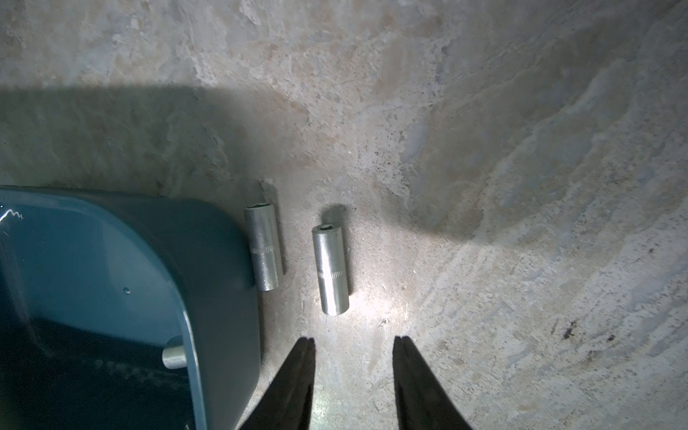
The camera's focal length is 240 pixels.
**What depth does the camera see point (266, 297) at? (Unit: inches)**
6.3 inches

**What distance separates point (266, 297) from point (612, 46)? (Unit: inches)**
8.4 inches

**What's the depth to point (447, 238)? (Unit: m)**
0.132 meters

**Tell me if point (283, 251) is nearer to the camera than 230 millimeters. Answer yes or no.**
yes

